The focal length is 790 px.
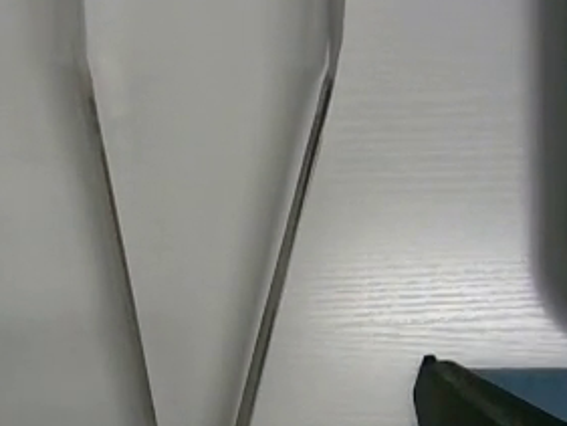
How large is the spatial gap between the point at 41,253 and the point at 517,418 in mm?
264

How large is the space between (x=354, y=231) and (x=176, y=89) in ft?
0.325

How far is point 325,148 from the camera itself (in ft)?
1.157

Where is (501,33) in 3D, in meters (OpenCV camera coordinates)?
(0.096, -0.079, 0.367)

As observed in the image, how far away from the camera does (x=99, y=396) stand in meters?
0.330

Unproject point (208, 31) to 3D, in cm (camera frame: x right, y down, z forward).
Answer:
(-3.3, -7.9, 35.2)

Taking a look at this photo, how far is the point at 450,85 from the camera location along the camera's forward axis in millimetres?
362

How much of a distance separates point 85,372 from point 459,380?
23.7 centimetres

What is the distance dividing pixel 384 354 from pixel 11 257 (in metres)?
0.167

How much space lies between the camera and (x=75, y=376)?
33.0 cm

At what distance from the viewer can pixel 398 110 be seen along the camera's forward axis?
35.8cm

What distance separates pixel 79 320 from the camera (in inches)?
13.10

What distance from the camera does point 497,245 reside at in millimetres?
357

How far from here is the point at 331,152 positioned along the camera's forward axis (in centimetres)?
35.3

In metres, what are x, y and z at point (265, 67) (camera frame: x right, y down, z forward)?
(-0.009, -0.063, 0.353)

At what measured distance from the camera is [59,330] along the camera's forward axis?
331 millimetres

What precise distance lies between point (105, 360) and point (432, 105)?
7.14 inches

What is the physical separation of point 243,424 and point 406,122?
0.494ft
